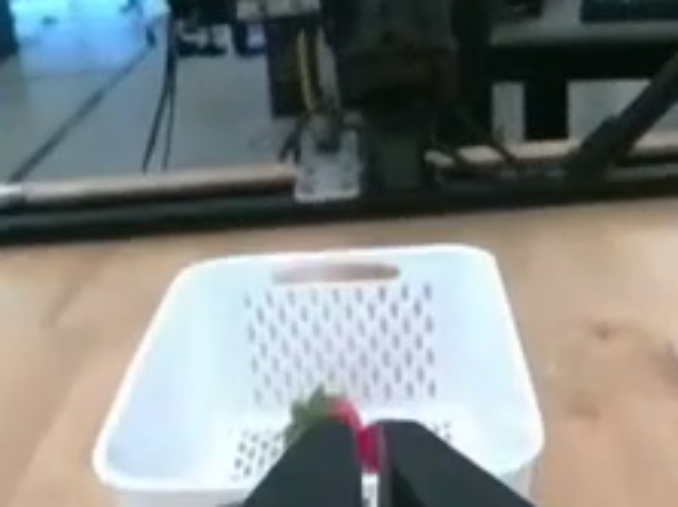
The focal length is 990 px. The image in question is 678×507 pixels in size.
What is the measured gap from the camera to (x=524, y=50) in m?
1.093

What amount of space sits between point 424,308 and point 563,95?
686mm

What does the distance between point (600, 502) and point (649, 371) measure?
0.397ft

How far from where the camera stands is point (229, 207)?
2.580ft

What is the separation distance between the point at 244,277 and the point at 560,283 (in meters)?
0.236

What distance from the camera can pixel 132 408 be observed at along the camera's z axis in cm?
37.5

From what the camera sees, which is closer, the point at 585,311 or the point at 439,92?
the point at 585,311

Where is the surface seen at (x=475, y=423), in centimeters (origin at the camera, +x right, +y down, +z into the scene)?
(6.6, 8.3, 48.0)

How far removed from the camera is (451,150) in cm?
79.2

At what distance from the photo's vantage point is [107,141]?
3.608 m

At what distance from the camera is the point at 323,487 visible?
0.283ft

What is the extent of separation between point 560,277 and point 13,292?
382 mm

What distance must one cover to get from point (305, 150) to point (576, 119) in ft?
1.228

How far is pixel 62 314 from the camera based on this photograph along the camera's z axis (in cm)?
65.7

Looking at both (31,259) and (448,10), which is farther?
(31,259)

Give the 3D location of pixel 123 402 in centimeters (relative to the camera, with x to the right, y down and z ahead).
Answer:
(-8.1, 5.6, 36.4)

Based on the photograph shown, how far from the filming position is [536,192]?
77.1cm

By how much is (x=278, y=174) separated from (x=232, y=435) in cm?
39.9

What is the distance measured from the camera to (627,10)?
1075 mm

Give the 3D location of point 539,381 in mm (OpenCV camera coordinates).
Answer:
(105, 68, 523)
